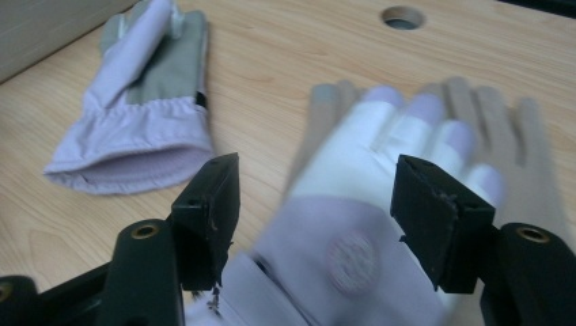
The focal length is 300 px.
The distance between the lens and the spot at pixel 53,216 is 9in.
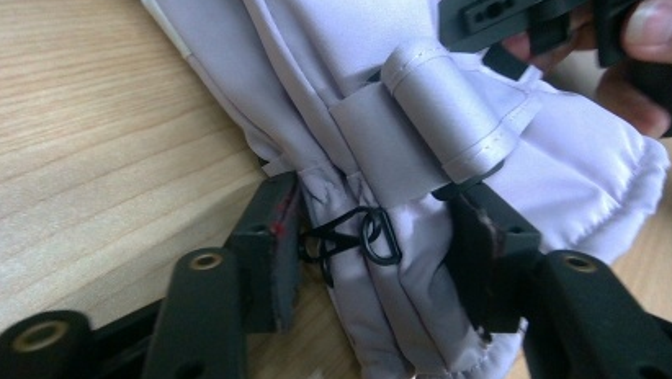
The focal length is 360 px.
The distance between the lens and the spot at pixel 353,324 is 4in.
